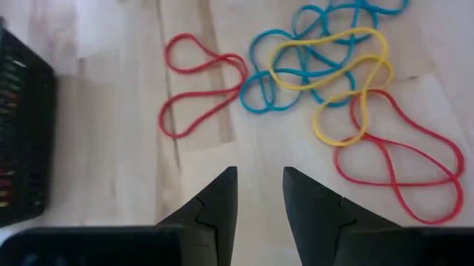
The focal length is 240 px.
### Figure out whether the slotted black bin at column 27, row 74 lies left or right of the hand.
left

### Estimate how much forward motion is left before the fingertips draw level with the slotted black bin. (in cm) Just the number.
9.1

